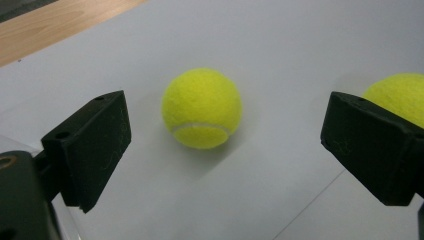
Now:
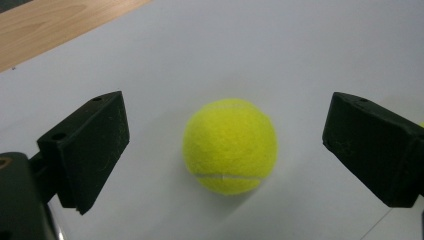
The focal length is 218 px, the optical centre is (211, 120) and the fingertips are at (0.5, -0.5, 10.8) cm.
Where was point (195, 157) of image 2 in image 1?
[170, 111]
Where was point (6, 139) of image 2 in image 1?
[7, 120]
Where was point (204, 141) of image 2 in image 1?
[176, 96]
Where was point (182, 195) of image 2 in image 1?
[164, 158]
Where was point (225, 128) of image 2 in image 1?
[193, 84]
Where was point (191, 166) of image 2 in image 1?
[167, 121]
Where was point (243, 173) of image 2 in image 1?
[209, 121]
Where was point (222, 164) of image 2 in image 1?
[191, 113]
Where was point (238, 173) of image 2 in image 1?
[205, 120]
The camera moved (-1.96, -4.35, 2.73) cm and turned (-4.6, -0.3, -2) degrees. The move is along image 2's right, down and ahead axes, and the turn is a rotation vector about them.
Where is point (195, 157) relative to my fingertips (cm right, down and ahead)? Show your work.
In image 1: (170, 111)
Lens distortion: small
Corrected for the turn = (170, 111) rotated by (4.6, 0.3, 2) degrees = (172, 92)
Shift in y = 92 - 157 = -65 px
Pixels from centre = 92 - 120 = -28 px
Depth = (focal length · move down - pixels from centre · move ahead) / shift = (218 · (-4.35) - (-28) · 2.73) / (-65) = (-948.3 - (-76.44)) / (-65) = -871.86 / (-65) = 13.4 cm
Right of the camera = (x - centre x) · depth / focal length = (195 - 211) · 13.4 / 218 = -1.0 cm
Down from the camera = (y - centre y) · depth / focal length = (157 - 120) · 13.4 / 218 = 2.3 cm
Offset = (right, down, depth) - fingertips = (-1.0, 2.3, 13.4) - (0.5, -0.5, 10.8) = (-1.5, 2.8, 2.6) cm
Is that point where the fingertips would close? no
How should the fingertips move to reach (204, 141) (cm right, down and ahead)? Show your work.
In image 1: (176, 96)
Lens distortion: small
Corrected for the turn = (176, 96) rotated by (4.6, 0.3, 2) degrees = (178, 77)
Shift in y = 77 - 141 = -64 px
Pixels from centre = 77 - 120 = -43 px
Depth = (focal length · move down - pixels from centre · move ahead) / shift = (218 · (-4.35) - (-43) · 2.73) / (-64) = (-948.3 - (-117.39)) / (-64) = -830.91 / (-64) = 13.0 cm
Right of the camera = (x - centre x) · depth / focal length = (204 - 211) · 13.0 / 218 = -0.4 cm
Down from the camera = (y - centre y) · depth / focal length = (141 - 120) · 13.0 / 218 = 1.3 cm
Offset = (right, down, depth) - fingertips = (-0.4, 1.3, 13.0) - (0.5, -0.5, 10.8) = (-0.9, 1.8, 2.2) cm
Is that point where the fingertips would close? no
